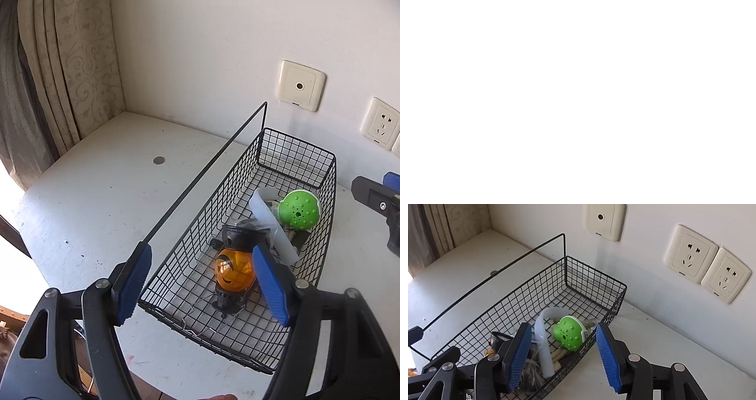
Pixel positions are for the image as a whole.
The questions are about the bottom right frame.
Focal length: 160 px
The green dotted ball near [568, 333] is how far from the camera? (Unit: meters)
Estimated at 0.256 m.
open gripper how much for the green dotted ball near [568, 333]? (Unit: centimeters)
Maybe 5.6 cm.
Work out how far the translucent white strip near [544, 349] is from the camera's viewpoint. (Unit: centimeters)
It's 25.9 cm away.
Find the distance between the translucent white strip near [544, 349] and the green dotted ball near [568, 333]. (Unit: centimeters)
Estimated: 5.2 cm.
